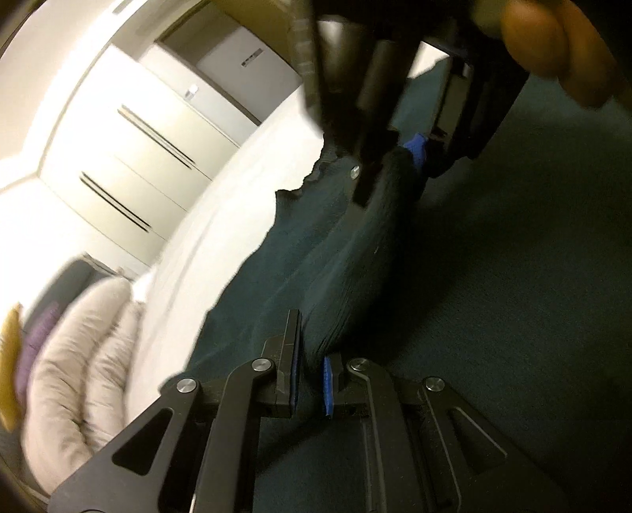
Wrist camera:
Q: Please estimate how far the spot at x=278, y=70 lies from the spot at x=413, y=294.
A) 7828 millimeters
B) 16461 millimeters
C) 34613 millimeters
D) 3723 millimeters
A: D)
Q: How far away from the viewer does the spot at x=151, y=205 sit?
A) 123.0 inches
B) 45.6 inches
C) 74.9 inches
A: C)
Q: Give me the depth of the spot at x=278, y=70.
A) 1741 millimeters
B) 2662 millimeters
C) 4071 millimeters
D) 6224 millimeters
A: B)
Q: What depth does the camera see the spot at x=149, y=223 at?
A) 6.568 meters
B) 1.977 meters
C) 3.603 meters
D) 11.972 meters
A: B)
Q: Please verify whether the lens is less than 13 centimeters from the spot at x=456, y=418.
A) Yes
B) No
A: A)
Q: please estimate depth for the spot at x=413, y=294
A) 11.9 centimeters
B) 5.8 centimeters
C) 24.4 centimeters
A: A)
